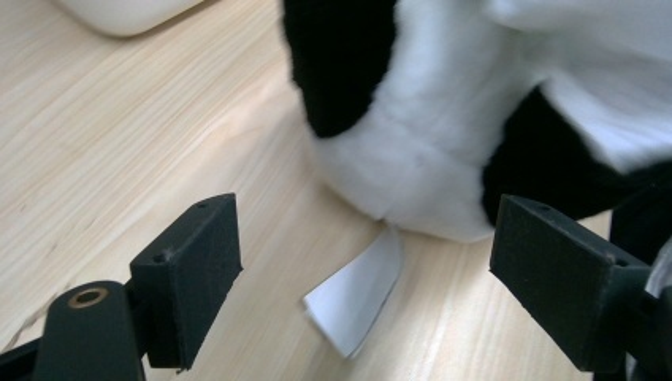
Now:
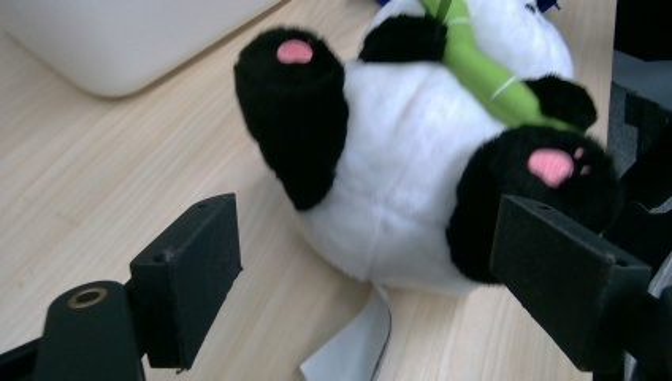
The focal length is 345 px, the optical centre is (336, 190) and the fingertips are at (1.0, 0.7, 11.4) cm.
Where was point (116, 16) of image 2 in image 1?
out of view
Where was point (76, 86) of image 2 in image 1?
[85, 24]
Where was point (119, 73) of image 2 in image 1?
[128, 14]
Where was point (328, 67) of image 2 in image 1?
out of view
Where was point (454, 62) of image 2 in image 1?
out of view
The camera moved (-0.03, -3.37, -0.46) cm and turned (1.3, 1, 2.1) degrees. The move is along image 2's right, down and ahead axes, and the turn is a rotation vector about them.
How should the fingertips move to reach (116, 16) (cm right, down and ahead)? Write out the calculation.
In image 1: out of view, so can't triangulate
Depth ≈ 21.8 cm
Right of the camera = (x − centre x) × depth / focal length = (116 − 336) × 21.8 / 345 = -13.9 cm
Down from the camera = (y − centre y) × depth / focal length = (16 − 190) × 21.8 / 345 = -11.0 cm
From the fingertips = (right, down, depth) − fingertips = (-13.9, -11.0, 21.8) − (1.0, 0.7, 11.4) = (-14.9, -11.7, 10.4) cm
Between the fingers? no
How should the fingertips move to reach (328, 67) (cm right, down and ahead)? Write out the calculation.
In image 1: out of view, so can't triangulate
Depth ≈ 13.8 cm
Right of the camera = (x − centre x) × depth / focal length = (328 − 336) × 13.8 / 345 = -0.3 cm
Down from the camera = (y − centre y) × depth / focal length = (67 − 190) × 13.8 / 345 = -4.9 cm
From the fingertips = (right, down, depth) − fingertips = (-0.3, -4.9, 13.8) − (1.0, 0.7, 11.4) = (-1.3, -5.6, 2.4) cm
Between the fingers? no
